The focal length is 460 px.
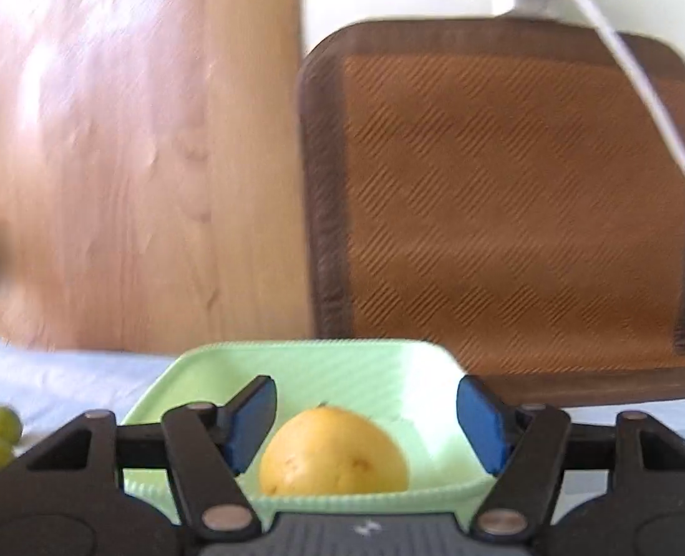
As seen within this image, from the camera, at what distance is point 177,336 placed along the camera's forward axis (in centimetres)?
44.7

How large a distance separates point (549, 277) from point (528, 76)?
0.170m

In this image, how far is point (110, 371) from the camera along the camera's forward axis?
403 millimetres

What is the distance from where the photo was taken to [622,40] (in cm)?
31.2

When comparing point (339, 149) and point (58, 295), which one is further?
point (58, 295)

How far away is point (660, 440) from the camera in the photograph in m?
0.070

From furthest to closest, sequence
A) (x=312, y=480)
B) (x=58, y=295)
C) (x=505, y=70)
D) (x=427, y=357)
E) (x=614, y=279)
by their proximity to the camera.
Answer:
(x=58, y=295) → (x=614, y=279) → (x=505, y=70) → (x=427, y=357) → (x=312, y=480)

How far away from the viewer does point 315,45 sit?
0.347 m

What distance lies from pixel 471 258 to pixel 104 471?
34.7cm

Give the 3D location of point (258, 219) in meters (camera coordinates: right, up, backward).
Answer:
(-0.075, 0.052, -0.407)

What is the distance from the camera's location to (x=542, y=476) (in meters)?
0.065

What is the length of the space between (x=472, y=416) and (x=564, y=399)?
25.8 cm

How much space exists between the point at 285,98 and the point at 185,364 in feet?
0.777

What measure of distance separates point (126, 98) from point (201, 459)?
0.432m

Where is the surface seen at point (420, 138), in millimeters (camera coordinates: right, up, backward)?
(61, 112, -355)

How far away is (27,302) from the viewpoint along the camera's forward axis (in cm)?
46.3

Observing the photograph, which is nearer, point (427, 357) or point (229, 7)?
point (427, 357)

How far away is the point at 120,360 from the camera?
43.5cm

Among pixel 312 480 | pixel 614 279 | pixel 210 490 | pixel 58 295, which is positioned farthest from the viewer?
pixel 58 295

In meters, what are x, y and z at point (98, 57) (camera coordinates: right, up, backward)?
(-0.256, 0.228, -0.395)

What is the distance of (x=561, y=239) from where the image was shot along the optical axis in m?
0.362

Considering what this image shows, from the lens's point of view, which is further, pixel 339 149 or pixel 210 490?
pixel 339 149

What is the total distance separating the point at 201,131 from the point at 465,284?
27.1 cm
